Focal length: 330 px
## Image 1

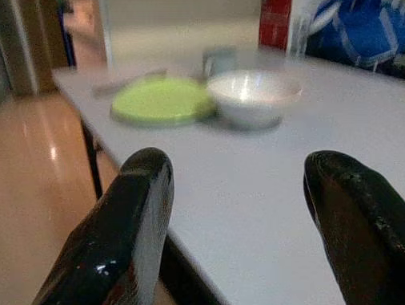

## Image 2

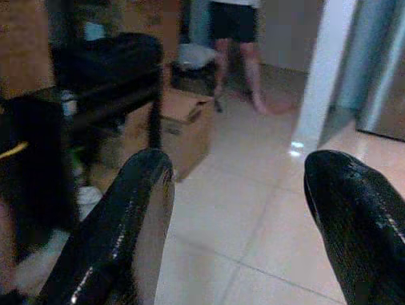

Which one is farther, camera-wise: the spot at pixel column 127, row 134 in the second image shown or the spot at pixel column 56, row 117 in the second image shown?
spot at pixel column 127, row 134 in the second image shown

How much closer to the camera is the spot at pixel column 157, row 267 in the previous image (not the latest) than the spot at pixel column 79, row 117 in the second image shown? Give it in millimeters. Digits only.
899

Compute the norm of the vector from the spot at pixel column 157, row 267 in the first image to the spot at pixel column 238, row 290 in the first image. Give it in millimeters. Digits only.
210

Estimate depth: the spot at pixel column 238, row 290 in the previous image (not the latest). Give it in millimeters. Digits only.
265

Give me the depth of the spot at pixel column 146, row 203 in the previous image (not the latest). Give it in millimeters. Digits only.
69

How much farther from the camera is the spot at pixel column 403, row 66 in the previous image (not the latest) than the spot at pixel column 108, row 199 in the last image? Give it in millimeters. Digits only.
850

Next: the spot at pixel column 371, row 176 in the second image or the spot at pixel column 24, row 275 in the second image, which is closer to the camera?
spot at pixel column 371, row 176 in the second image

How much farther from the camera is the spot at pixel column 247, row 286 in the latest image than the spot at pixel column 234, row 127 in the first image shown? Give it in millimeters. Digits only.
498

